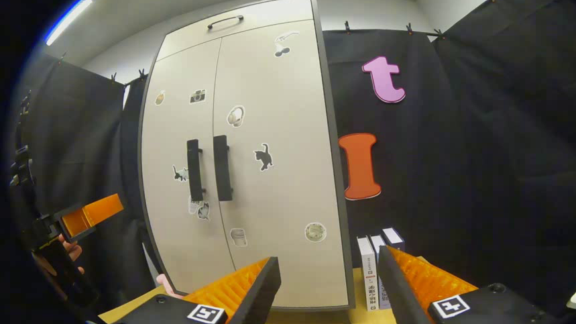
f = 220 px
the cabinet at <247, 153> distance from viewpoint: 437 mm
distant one of the surface at <490, 142>, the surface at <329, 168>: the surface at <490, 142>
farther item, the surface at <427, 86> vs the surface at <270, 90>: the surface at <427, 86>
farther item, the surface at <349, 75> vs the surface at <301, 308>: the surface at <349, 75>
